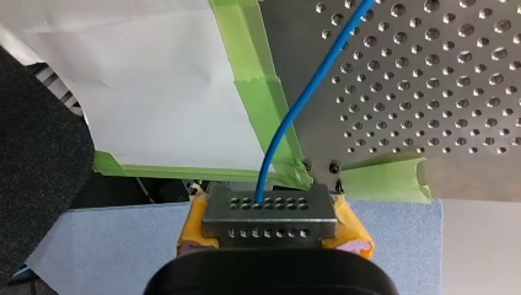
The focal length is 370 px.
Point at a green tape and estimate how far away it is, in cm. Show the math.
Pixel: (390, 181)
Opposite edges: (345, 192), (423, 180)
Apparent span = √((423 − 345)² + (192 − 180)²) = 79 px
Physical span ≈ 7.5 cm
Distance = focal length × physical span ÷ apparent span = 370 × 7.5 ÷ 79 = 35.1 cm
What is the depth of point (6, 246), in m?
0.424
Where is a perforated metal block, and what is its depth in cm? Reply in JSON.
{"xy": [417, 96], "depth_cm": 28.9}
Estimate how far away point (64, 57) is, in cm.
41.9
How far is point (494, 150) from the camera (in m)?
0.301
